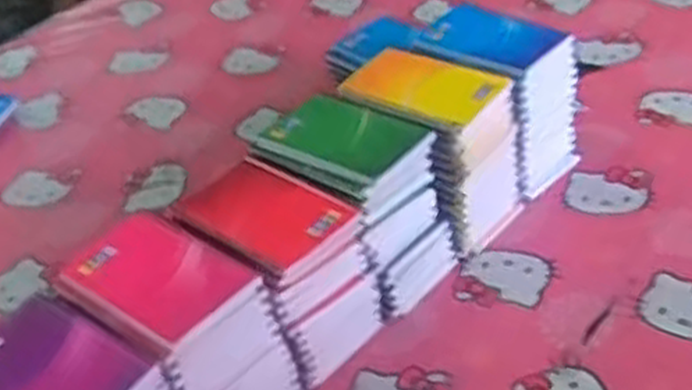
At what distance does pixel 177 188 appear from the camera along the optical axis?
1.055 meters

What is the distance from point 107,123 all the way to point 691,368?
0.738 m

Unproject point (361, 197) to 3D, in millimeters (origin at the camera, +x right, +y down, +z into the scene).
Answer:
(12, 2, 742)

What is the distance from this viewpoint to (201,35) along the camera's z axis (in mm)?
1335

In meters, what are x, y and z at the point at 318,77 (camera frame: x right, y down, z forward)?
(-0.036, -0.153, 1.221)

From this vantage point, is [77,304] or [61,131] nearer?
[77,304]

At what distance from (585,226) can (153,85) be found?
0.645 metres

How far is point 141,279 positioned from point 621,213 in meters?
0.471

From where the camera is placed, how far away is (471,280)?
85.4 cm

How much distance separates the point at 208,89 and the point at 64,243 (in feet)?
1.221

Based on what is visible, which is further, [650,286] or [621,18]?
[621,18]

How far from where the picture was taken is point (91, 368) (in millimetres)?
609

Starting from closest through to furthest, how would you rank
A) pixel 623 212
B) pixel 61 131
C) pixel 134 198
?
pixel 623 212
pixel 134 198
pixel 61 131

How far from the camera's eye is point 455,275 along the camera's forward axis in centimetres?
86.0

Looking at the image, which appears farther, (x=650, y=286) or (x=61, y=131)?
(x=61, y=131)

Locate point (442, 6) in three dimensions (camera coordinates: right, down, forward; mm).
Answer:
(133, -261, 1294)

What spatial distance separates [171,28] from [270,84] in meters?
0.209

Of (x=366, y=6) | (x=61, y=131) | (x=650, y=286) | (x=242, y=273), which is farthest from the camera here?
(x=366, y=6)

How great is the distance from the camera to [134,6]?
4.689 ft

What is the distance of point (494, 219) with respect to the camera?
2.939 feet

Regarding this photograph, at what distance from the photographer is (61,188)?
105.7 centimetres

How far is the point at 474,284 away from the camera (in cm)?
84.9

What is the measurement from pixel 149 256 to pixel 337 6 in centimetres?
74.3
